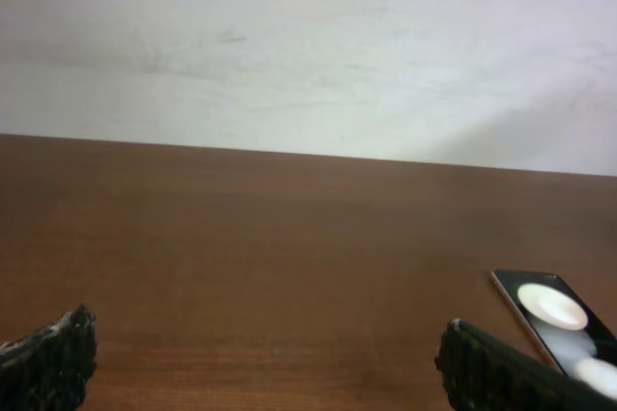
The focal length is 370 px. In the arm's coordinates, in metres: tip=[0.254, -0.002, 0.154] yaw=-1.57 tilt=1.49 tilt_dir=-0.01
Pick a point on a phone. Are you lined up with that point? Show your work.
Phone: pixel (583, 349)
Going straight down, the gripper lands: below the image
Gap right in the image ≈ 0.270 m
Gap up in the image ≈ 0.138 m
Image right, in the arm's axes = (cos(yaw), sin(yaw)) = (cos(-1.57), sin(-1.57)) = (0.001, -1.000)
Image up, in the arm's axes = (-sin(yaw), cos(yaw)) = (1.000, 0.001)
Move = gap right × image right + gap up × image up = 0.270 × (0.001, -1.000) + 0.138 × (1.000, 0.001) = (0.138, -0.270) m
Goal = tip + move = (0.254, -0.002) + (0.138, -0.270) = (0.392, -0.272) m
Distance to move = √(0.138² + (-0.270)²) = 0.303 m
Lined up (within 0.02 m)? 0.303 ≥ 0.02, so no
